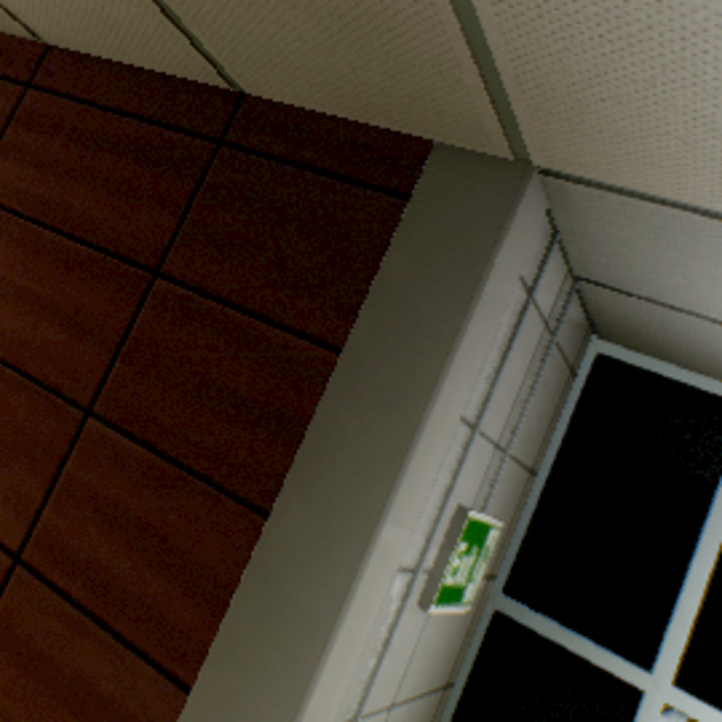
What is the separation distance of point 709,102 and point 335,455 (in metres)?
1.27

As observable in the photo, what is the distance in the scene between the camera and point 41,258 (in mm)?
2957

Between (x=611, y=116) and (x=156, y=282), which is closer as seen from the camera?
(x=611, y=116)

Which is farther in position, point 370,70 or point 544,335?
point 544,335

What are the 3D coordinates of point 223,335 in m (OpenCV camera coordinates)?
(-0.44, -0.09, 2.66)

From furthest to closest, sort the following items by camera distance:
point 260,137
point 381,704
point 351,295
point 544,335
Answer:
point 544,335 > point 381,704 > point 260,137 > point 351,295

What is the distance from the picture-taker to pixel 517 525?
423cm

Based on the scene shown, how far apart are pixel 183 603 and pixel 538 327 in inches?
63.3

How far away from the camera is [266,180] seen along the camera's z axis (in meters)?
2.73

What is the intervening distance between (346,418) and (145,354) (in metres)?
0.73

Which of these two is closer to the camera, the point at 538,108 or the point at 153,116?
the point at 538,108

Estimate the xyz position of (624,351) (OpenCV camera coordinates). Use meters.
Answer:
(1.17, -0.09, 4.23)

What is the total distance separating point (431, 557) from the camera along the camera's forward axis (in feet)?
10.1

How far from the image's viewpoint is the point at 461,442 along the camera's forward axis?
9.51 feet

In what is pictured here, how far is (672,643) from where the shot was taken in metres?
3.96

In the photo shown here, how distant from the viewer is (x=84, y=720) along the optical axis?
253 centimetres

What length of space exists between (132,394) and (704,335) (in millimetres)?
2127

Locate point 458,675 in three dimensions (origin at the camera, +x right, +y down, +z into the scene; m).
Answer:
(0.38, 1.33, 4.17)

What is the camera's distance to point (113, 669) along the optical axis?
254 cm

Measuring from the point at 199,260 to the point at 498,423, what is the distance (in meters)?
1.24

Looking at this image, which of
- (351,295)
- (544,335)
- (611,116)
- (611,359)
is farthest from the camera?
(611,359)

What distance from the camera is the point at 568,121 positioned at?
207 cm

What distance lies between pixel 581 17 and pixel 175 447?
5.51ft
